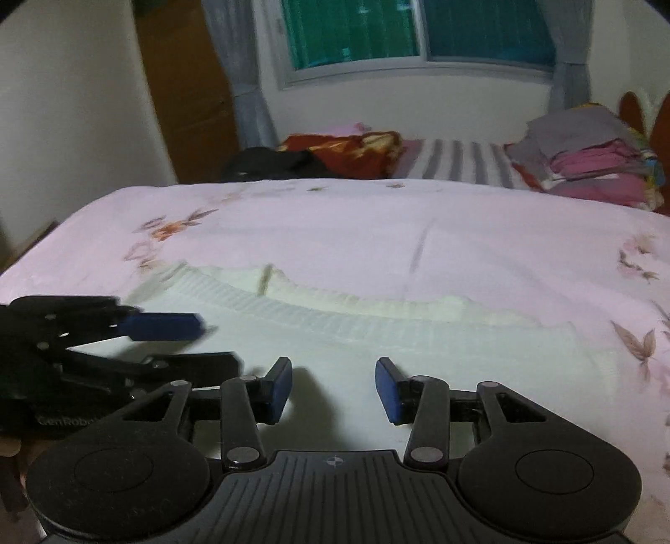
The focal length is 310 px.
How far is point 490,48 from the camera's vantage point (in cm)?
111.5

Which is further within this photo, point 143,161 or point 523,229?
point 143,161

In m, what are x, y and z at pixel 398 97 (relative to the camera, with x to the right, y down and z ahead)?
(0.357, -1.053, 1.455)

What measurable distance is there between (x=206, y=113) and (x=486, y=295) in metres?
2.285

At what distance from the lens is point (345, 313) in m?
0.214

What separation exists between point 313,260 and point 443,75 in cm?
162.9

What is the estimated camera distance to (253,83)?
60.98 inches

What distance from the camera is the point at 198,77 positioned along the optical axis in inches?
64.91

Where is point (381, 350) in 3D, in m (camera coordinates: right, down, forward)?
(0.028, 0.037, 0.183)

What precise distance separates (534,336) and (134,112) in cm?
281.7

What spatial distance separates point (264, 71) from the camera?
1.551 m

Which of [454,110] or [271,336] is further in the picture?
[454,110]

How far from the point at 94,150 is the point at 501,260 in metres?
2.580

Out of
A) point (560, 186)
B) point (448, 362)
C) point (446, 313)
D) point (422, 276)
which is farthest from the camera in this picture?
point (560, 186)

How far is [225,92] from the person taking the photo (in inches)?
66.27

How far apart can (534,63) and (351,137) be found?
1.131 metres

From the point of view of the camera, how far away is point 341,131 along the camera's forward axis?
5.403 feet

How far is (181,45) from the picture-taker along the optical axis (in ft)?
4.895

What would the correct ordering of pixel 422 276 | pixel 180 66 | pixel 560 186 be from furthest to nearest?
pixel 180 66
pixel 560 186
pixel 422 276

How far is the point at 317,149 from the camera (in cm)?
119.0

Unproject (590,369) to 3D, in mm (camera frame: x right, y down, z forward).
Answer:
(156, 49, 137)

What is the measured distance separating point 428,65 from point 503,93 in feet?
1.395

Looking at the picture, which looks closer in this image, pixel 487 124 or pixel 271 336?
pixel 271 336
